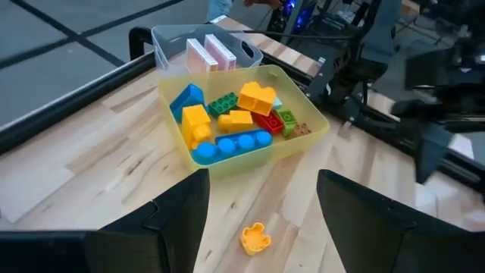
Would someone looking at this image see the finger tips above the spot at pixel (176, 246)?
yep
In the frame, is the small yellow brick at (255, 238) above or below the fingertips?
below
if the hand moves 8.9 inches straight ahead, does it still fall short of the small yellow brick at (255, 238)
nope
